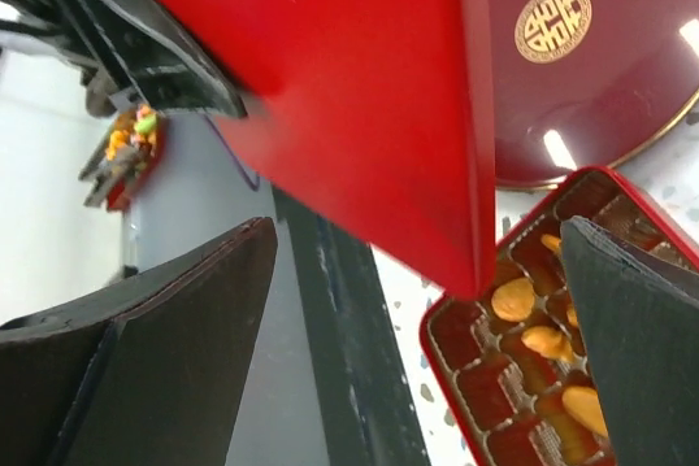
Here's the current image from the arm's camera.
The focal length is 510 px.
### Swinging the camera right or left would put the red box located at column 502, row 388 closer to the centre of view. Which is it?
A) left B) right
B

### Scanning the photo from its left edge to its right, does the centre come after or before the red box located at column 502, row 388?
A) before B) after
A

